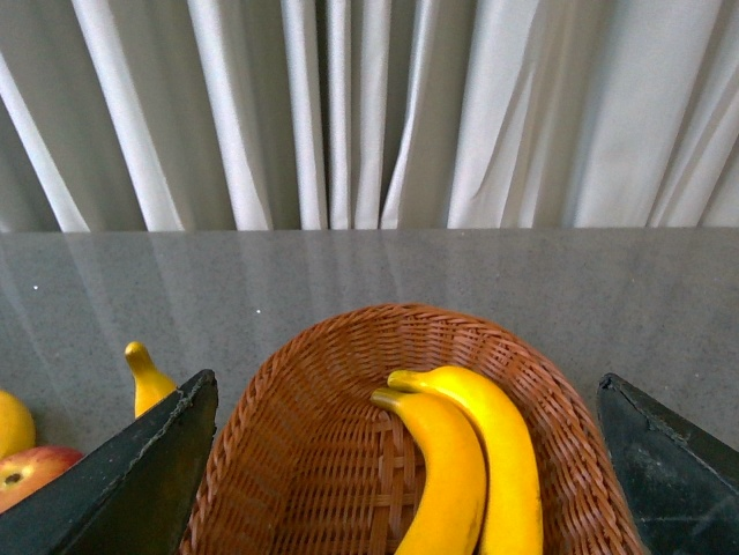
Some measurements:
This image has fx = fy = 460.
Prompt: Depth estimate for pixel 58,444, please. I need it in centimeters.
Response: 36.9 cm.

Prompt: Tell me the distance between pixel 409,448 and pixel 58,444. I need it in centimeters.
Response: 28.3 cm.

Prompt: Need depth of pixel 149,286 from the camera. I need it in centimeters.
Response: 56.3 cm.

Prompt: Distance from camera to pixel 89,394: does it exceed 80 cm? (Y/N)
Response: N.

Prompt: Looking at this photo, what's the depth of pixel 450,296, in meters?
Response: 0.535 m.

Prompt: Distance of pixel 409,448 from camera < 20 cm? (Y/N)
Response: N.

